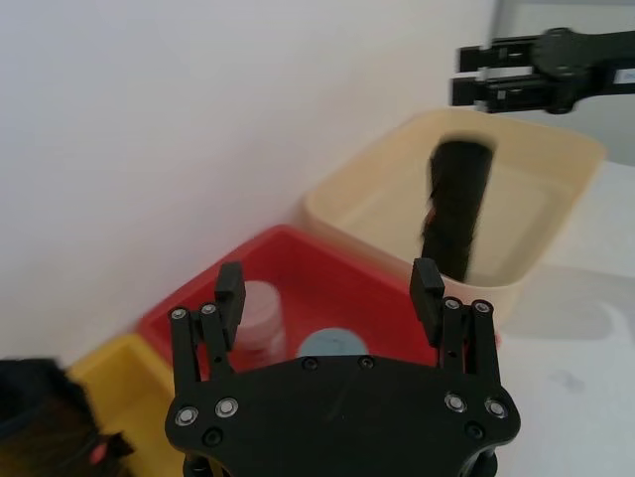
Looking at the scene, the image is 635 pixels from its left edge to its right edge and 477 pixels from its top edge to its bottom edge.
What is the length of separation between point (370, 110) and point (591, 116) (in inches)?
21.34

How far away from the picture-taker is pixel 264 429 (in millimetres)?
100

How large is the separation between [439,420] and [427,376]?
0.014 meters

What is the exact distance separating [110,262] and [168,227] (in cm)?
5.3

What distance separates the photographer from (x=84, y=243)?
26.9cm

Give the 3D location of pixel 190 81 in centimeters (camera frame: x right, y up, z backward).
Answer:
(-9.6, 12.0, -29.7)

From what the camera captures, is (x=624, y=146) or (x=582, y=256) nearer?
(x=582, y=256)

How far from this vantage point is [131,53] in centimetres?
25.5

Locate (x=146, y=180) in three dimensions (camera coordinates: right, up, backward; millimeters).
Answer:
(-128, 44, -292)

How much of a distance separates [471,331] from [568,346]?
0.321 meters

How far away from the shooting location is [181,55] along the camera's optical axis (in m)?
0.284

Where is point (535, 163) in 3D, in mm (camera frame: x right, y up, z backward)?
(333, 116, -591)

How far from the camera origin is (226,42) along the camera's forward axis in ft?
1.025

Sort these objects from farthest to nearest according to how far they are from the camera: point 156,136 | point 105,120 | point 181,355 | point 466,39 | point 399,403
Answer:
point 466,39
point 156,136
point 105,120
point 181,355
point 399,403

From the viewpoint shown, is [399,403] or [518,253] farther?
[518,253]

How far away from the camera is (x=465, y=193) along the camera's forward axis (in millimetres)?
302

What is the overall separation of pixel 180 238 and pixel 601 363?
413 millimetres

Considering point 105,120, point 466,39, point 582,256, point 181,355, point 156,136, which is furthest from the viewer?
point 466,39

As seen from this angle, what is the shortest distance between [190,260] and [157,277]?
35 millimetres

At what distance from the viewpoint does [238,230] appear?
392mm

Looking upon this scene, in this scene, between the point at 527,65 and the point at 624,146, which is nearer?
the point at 527,65

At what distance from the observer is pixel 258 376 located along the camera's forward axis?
0.374 ft

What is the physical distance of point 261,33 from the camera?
1.114ft
